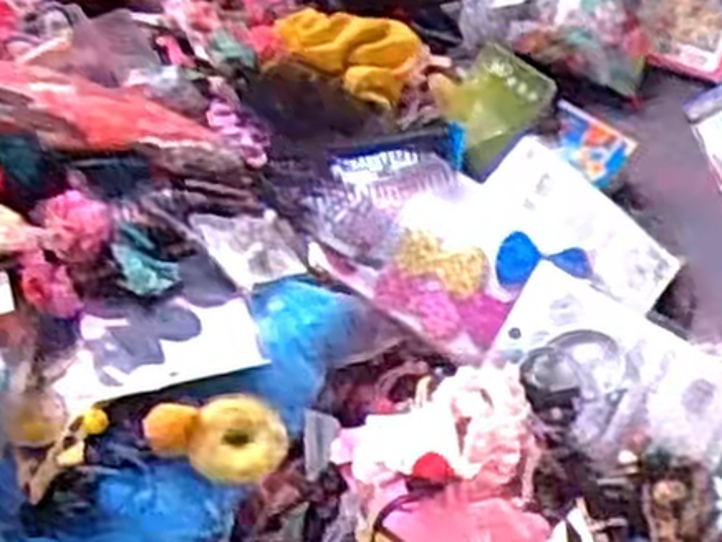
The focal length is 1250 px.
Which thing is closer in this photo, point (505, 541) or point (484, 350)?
point (505, 541)

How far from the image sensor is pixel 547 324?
0.711 meters

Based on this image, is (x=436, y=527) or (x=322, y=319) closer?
(x=436, y=527)

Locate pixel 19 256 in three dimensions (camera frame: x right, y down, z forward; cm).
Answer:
(-18.5, -0.8, 68.2)

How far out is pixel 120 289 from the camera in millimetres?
706

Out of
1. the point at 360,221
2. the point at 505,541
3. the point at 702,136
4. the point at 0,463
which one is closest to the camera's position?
the point at 505,541

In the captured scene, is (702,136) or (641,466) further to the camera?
(702,136)

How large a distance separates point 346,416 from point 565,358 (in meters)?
0.141

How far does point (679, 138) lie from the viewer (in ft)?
2.808

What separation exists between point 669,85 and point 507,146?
0.175 metres

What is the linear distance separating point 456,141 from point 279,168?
114mm

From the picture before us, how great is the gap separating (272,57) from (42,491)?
31.5cm

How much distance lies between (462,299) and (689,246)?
0.169 meters

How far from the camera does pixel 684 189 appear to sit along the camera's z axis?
2.708 feet

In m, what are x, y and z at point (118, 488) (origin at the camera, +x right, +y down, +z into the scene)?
(-0.124, 0.111, 0.650)

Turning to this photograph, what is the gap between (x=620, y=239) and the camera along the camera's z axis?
76.2 cm

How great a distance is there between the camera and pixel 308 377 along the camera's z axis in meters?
0.702

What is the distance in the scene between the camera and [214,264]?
71.9 cm

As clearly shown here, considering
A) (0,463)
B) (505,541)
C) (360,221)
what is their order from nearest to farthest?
(505,541), (0,463), (360,221)

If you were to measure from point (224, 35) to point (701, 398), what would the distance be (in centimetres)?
40.2

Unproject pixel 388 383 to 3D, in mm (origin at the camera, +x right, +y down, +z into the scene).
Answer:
(17, 68, 761)

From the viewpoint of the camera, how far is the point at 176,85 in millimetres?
809

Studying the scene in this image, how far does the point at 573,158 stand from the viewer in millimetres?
792
